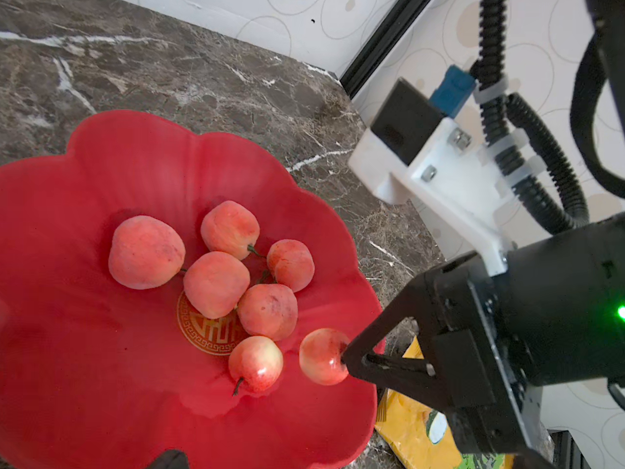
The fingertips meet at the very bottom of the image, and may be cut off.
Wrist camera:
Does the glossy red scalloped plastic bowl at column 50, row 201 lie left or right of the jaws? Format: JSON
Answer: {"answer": "left"}
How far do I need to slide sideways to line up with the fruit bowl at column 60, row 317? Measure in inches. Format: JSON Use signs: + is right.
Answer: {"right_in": -5.7}
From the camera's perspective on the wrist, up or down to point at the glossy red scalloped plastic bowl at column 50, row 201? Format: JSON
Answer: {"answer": "up"}
